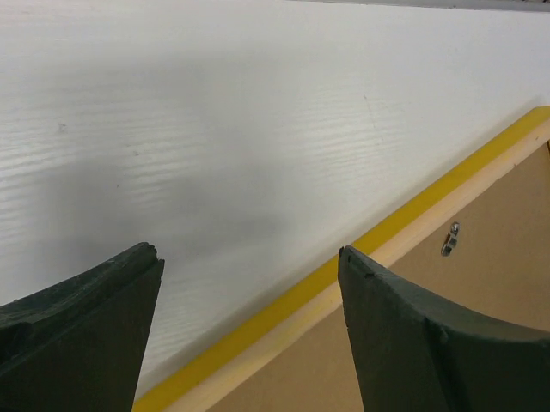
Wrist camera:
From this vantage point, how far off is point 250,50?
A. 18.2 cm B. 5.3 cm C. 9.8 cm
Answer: A.
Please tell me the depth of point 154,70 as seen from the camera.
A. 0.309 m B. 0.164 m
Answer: B.
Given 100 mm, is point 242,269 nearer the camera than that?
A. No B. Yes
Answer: A.
